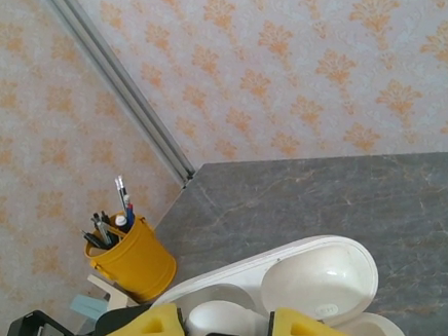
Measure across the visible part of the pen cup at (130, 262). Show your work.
Real size: about 9.1 cm
Opposite edges: (109, 279), (159, 242)
Size in pixels = sqrt((159 - 109)^2 + (279 - 242)^2) = 62 px
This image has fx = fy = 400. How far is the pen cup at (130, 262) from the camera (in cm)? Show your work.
Depth = focal length * real size / size in pixels = 400 * 9.1 / 62 = 58.7 cm
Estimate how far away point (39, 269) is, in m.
0.69
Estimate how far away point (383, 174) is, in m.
0.59
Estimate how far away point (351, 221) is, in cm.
54.9
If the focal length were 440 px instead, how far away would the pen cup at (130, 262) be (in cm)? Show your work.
Depth = focal length * real size / size in pixels = 440 * 9.1 / 62 = 64.6 cm
